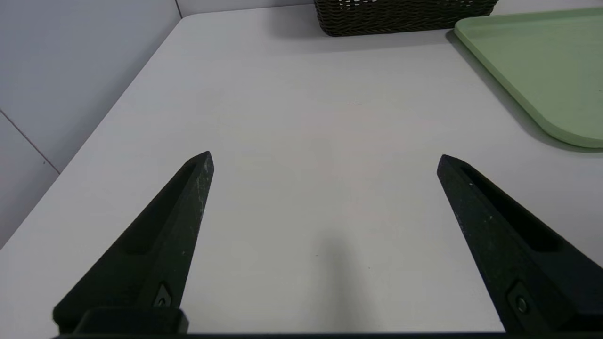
Which of the two, the spot at pixel (341, 76) or the spot at pixel (142, 153), is further from the camera? Answer in JSON.
Answer:
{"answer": "spot at pixel (341, 76)"}
Camera distance of the spot at pixel (413, 256) (inches)? Answer in JSON.
Answer:
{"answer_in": 7.4}
Please tell me the depth of the spot at pixel (486, 236) as seen from the camera. Answer in inches. Answer in JSON.
Answer:
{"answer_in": 3.5}
distance camera the spot at pixel (215, 243)
Answer in inches. Answer in JSON.
Answer:
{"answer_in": 8.1}
